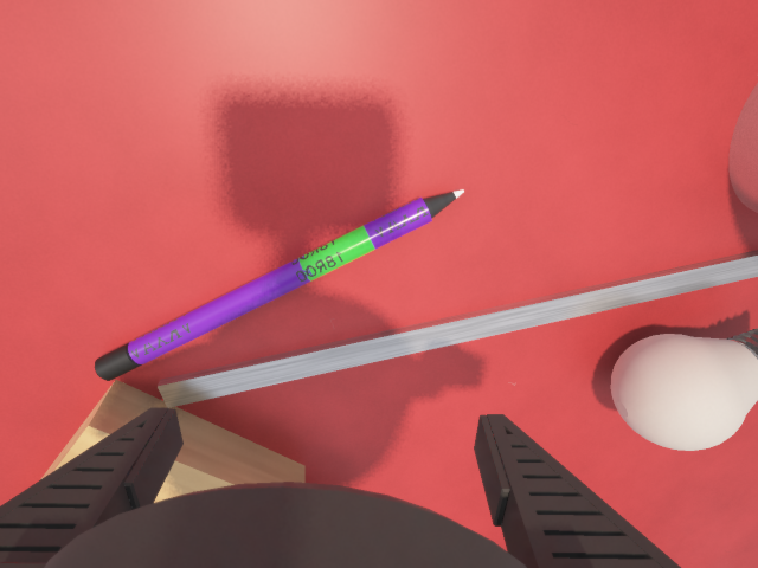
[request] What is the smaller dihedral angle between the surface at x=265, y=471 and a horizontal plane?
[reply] 90 deg
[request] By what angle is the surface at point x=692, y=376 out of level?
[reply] 58 deg
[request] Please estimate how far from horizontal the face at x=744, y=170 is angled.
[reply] 82 deg
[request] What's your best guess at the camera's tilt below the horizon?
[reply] 63 deg
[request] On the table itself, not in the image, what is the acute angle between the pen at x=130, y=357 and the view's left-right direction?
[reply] 25 deg
